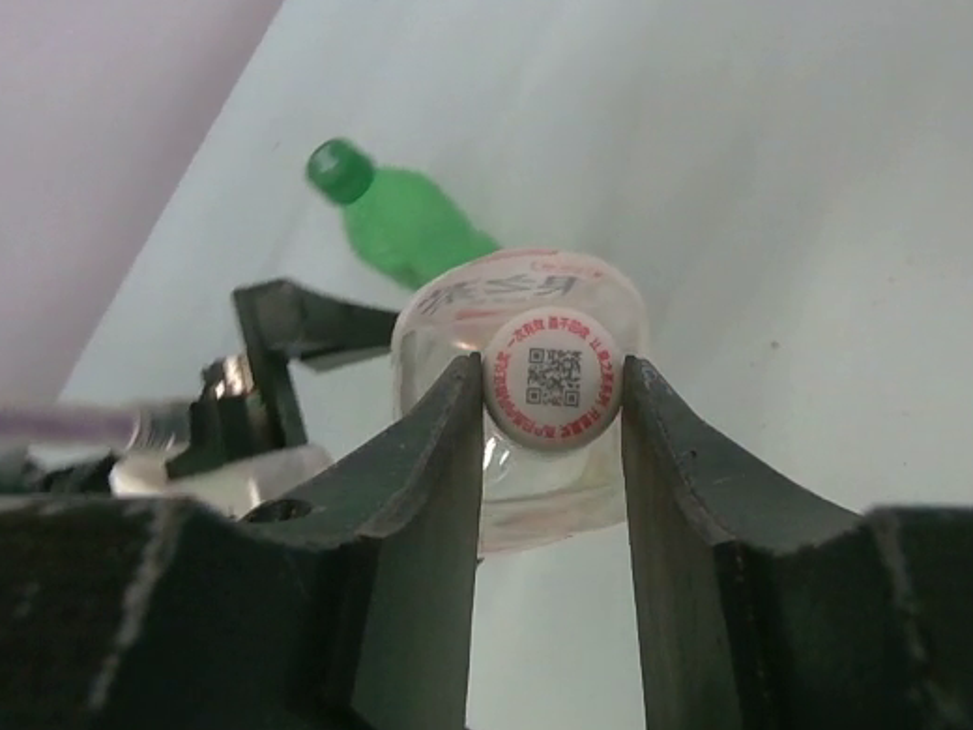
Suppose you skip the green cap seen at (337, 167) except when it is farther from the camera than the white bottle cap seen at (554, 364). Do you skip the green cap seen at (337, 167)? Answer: no
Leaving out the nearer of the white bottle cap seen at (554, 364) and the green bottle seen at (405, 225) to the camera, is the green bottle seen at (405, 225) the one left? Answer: yes
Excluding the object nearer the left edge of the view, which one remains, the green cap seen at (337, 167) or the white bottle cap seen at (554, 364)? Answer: the white bottle cap
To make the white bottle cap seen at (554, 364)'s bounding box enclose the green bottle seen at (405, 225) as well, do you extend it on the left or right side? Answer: left
